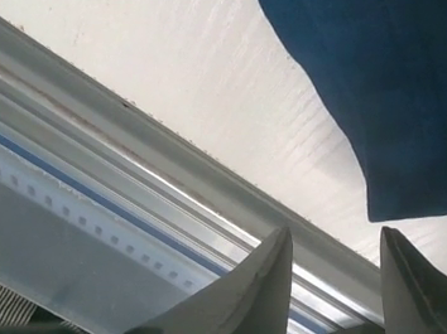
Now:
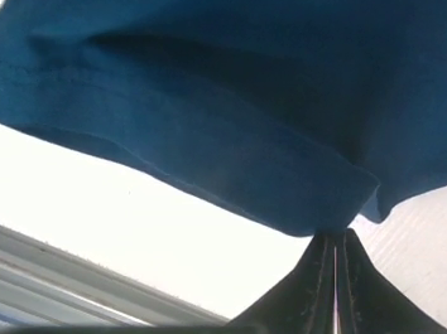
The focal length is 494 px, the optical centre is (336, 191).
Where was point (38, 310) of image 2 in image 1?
[114, 184]
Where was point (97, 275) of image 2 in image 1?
[200, 164]
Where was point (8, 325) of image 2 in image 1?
[75, 190]
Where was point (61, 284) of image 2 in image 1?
[147, 161]
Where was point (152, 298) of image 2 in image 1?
[271, 212]
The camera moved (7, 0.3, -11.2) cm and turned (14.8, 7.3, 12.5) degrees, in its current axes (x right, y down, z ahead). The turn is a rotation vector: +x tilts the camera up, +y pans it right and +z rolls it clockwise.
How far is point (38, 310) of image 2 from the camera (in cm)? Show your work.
Same point in image 1: (114, 184)
Lens distortion: small
With the camera's turn undone = (114, 184) rotated by (-14.8, -7.3, -12.5) degrees = (40, 380)
Disparity in y = 380 - 310 = 70 px
Pixels from centre = 380 - 191 = 189 px
Depth = (focal length × move down - pixels from centre × move ahead) / disparity = (494 × 0.3 - 189 × (-11.2)) / 70 = (148.2 - (-2116.8)) / 70 = 2265 / 70 = 32.4 cm
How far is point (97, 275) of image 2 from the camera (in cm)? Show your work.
Same point in image 1: (200, 164)
Lens distortion: small
With the camera's turn undone = (200, 164) rotated by (-14.8, -7.3, -12.5) degrees = (136, 334)
Disparity in y = 334 - 275 = 59 px
Pixels from centre = 334 - 191 = 143 px
Depth = (focal length × move down - pixels from centre × move ahead) / disparity = (494 × 0.3 - 143 × (-11.2)) / 59 = (148.2 - (-1601.6)) / 59 = 1749.8 / 59 = 29.7 cm
